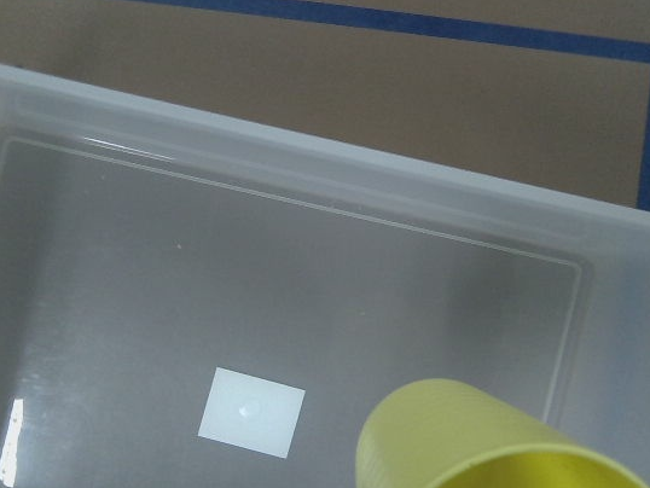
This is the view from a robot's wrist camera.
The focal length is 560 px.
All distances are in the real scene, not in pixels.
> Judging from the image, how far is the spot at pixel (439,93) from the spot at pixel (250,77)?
92mm
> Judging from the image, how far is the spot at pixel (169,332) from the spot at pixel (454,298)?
139mm
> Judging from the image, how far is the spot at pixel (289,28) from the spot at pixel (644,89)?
177mm
